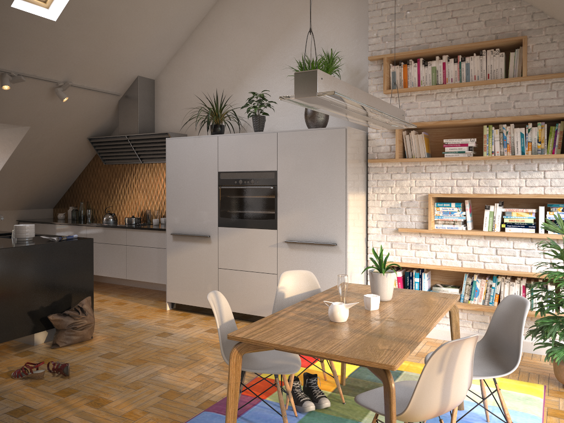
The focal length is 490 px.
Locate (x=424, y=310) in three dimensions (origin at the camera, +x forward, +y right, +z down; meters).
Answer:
(2.70, 0.79, 0.66)

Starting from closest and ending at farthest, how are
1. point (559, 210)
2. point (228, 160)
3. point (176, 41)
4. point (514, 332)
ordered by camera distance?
1. point (514, 332)
2. point (559, 210)
3. point (228, 160)
4. point (176, 41)

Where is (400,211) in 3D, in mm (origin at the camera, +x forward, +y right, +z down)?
(4805, 1169, 207)

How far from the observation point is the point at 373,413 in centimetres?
306

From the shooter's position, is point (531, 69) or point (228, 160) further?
point (228, 160)

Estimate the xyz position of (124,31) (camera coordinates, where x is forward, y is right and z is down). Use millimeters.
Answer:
(5771, -1859, -1881)

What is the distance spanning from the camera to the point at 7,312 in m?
4.18

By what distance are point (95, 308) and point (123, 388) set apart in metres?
2.50

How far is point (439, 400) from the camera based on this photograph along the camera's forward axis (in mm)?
2045

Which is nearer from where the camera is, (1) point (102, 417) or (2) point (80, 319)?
(1) point (102, 417)

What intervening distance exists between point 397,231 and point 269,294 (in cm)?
144

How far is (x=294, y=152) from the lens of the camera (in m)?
4.82

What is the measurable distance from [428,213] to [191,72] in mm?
3640

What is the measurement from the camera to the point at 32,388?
3.48 meters

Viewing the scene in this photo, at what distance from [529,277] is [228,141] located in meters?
3.23

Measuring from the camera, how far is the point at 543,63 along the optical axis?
4.18 metres

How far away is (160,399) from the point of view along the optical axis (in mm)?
3311

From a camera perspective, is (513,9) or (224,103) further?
(224,103)

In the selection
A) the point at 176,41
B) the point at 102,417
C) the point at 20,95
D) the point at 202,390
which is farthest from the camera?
the point at 176,41

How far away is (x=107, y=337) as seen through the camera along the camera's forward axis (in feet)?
15.2

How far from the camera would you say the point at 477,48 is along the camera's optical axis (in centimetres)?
450

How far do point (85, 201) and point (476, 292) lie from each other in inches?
226

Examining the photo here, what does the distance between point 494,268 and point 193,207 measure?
313 cm
